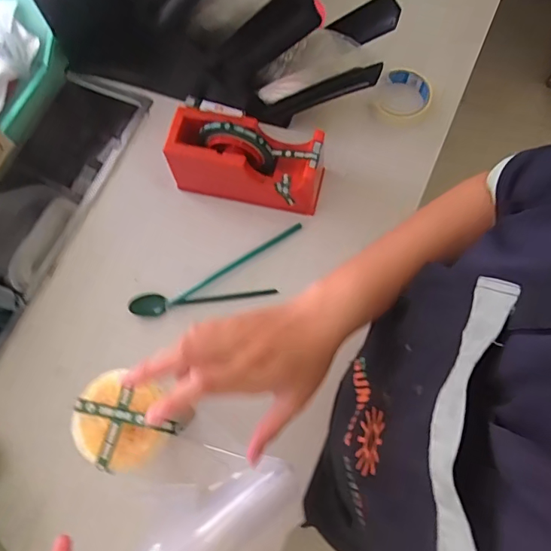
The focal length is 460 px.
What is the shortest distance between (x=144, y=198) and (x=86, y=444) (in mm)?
364

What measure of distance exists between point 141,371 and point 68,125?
2.284 ft

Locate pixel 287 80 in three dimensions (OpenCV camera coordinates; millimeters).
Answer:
(17, -261, 607)

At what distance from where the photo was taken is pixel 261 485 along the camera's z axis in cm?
35.8

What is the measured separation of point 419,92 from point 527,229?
49.9 cm

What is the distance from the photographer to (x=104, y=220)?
0.657 m

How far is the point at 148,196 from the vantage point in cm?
66.2

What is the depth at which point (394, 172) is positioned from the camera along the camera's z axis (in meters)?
0.719

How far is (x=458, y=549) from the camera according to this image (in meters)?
0.235

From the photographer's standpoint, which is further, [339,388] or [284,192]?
[284,192]

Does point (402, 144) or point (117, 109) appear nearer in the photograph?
point (402, 144)

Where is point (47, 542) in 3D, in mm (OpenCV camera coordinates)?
(-276, 323, 554)

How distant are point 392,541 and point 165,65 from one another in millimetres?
669

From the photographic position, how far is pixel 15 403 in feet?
1.960

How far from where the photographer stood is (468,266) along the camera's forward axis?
0.318 meters

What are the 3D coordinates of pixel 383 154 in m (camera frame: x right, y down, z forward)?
(0.166, -0.186, 0.700)

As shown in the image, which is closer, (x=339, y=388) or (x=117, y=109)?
(x=339, y=388)

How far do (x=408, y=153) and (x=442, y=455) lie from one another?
1.785 ft

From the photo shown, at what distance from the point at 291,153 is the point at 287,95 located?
0.095 meters

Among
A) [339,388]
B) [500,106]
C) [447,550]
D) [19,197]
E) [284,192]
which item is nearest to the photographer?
[447,550]

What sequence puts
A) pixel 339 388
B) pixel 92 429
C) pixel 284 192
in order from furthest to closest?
pixel 284 192 > pixel 339 388 > pixel 92 429

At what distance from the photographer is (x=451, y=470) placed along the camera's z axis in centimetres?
23.8

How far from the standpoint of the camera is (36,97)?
29.16 inches
